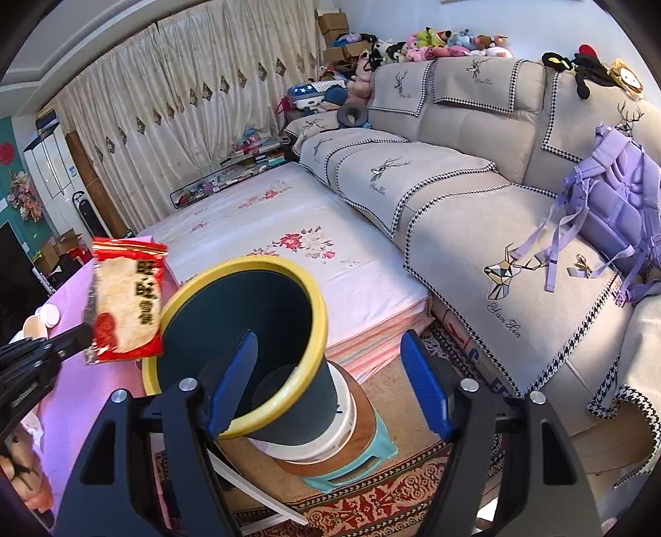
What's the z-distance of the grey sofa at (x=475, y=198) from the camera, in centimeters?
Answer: 69.7 cm
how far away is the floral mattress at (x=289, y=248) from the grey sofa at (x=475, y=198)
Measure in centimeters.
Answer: 83.0 cm
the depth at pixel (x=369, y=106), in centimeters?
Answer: 167.9 cm
